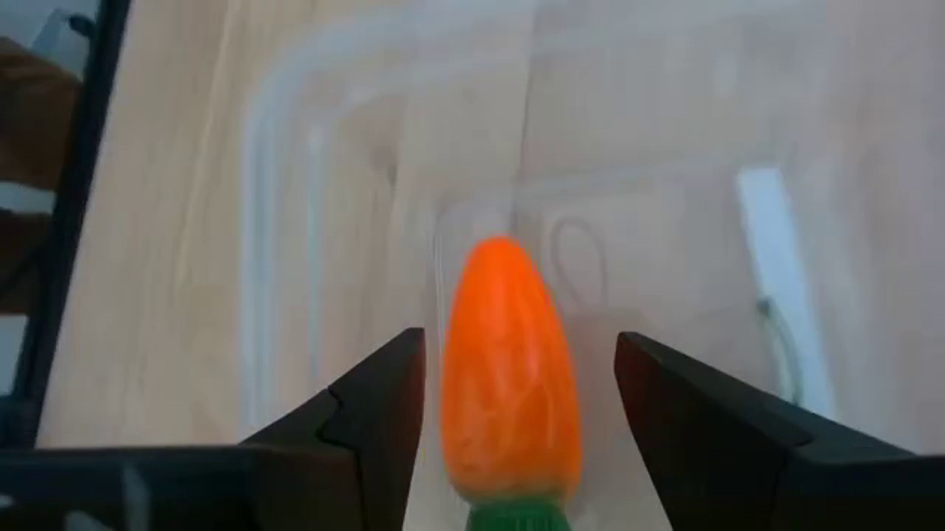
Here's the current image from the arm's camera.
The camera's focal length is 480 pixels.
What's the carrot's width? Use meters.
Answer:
0.033 metres.
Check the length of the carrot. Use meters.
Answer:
0.067 metres.
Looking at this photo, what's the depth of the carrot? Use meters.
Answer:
0.113 metres.
